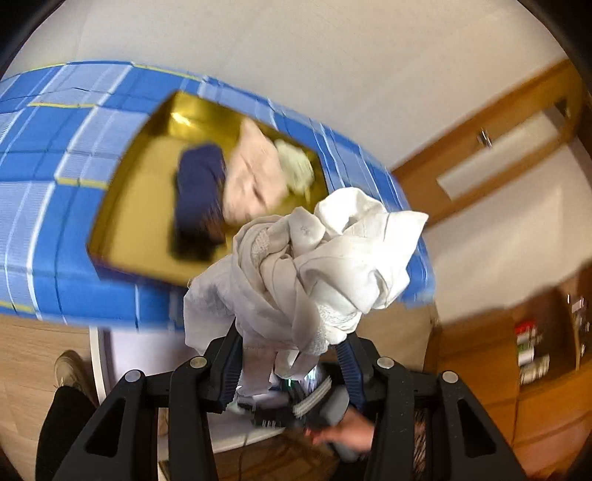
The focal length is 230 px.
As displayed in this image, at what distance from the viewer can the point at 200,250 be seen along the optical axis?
289 mm

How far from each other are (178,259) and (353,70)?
62.0 centimetres

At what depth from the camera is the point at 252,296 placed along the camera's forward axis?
0.289 ft

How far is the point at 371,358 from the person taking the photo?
0.078 metres

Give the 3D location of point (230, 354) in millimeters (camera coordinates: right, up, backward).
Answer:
(-24, -38, -81)

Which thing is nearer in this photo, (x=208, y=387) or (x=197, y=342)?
(x=208, y=387)

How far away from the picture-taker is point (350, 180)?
22.54 inches

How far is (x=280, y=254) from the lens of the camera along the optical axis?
3.67 inches

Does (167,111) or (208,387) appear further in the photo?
(167,111)

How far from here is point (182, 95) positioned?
281 millimetres

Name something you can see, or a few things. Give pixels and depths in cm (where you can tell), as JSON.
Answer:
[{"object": "shoe", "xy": [69, 366]}, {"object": "gold box", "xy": [163, 122], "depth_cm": 29.4}, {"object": "bunched white cloth", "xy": [315, 266], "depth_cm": 8.0}, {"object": "handle", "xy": [485, 139]}, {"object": "pale pink cloth", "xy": [252, 178]}]

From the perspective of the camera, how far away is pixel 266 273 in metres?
0.089

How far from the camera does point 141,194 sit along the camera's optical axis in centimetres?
26.3

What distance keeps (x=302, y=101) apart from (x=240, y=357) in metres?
0.648

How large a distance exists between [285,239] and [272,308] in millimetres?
29

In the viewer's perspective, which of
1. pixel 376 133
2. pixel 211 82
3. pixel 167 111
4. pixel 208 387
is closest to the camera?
pixel 208 387

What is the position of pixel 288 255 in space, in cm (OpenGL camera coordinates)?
(-0.1, 0.1, -9.3)
